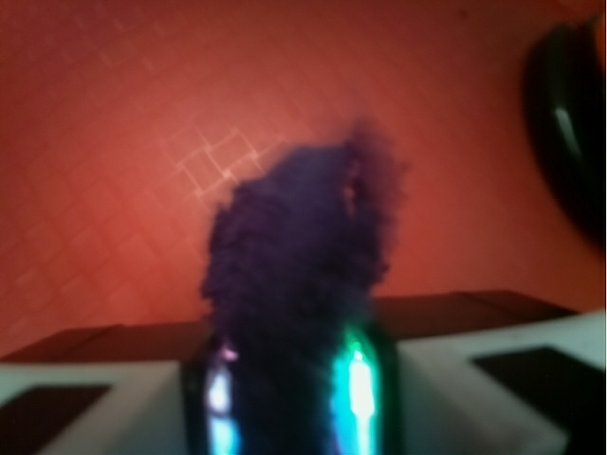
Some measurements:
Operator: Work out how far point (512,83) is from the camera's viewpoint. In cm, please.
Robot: 9.3
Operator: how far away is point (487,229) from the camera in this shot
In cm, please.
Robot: 8.6
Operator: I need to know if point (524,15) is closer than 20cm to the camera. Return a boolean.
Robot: True
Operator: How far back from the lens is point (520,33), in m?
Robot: 0.095
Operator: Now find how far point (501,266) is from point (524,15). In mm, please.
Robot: 89
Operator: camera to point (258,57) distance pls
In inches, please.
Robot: 3.4
